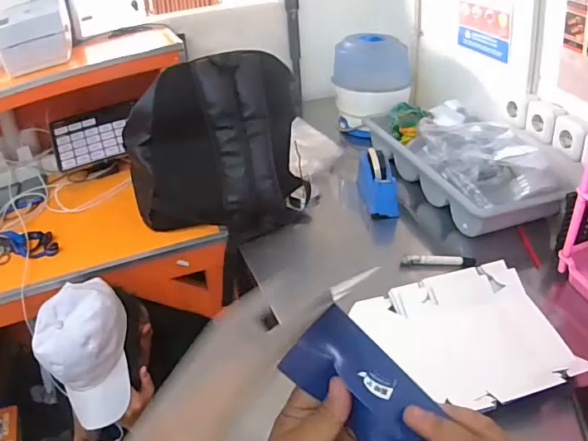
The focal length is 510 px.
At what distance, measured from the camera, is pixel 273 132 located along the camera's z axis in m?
1.054

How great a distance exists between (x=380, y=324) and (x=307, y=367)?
1.690 feet

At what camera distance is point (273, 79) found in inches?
41.18

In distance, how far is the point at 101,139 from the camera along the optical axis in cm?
129.4

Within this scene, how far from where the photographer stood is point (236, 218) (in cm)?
102.5

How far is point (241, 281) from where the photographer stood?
1.041 metres

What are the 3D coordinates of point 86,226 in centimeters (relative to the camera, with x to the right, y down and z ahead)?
(-45.8, 0.7, 106.6)

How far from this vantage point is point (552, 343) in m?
0.701

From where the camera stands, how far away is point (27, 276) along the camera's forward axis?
0.918 m

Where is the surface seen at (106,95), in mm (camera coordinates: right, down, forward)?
(-515, -359, 1331)

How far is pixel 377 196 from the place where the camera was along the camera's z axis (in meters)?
1.070

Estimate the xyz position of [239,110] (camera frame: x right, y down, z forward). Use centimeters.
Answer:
(-10.9, -22.6, 102.5)

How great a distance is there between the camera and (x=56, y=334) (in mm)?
764
